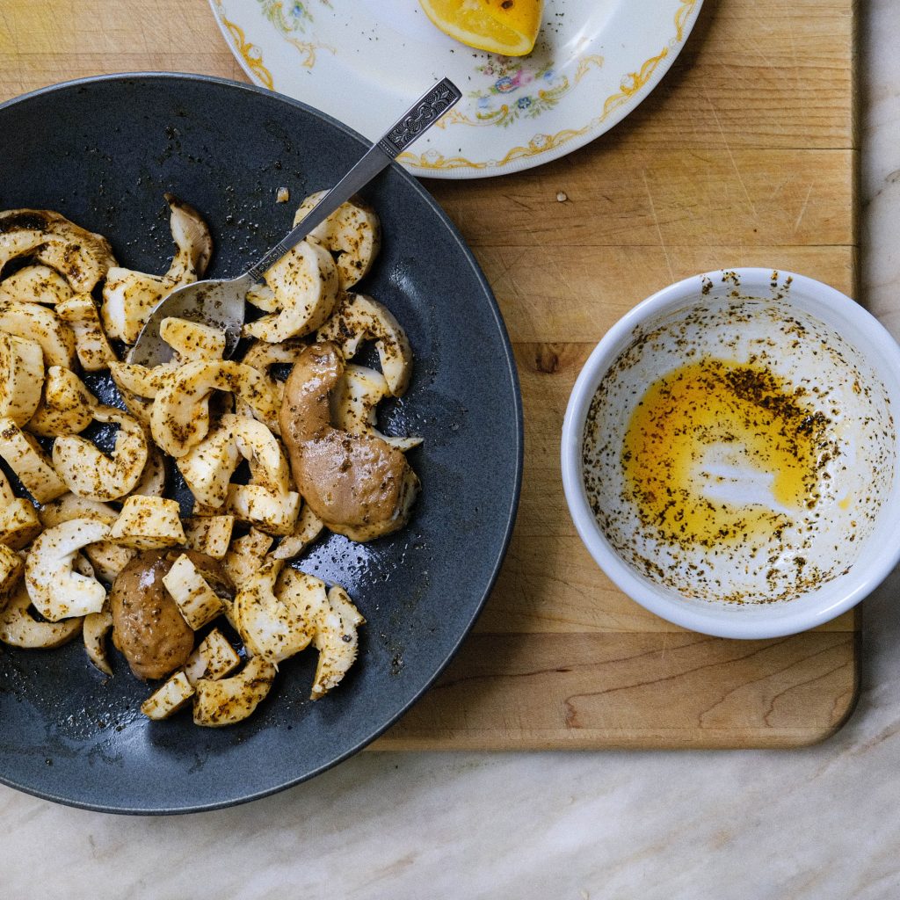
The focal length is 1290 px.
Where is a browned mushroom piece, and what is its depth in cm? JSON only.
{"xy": [339, 456], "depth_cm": 50.0}
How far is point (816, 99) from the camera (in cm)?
52.5
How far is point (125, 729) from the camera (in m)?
0.53
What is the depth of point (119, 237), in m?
0.53
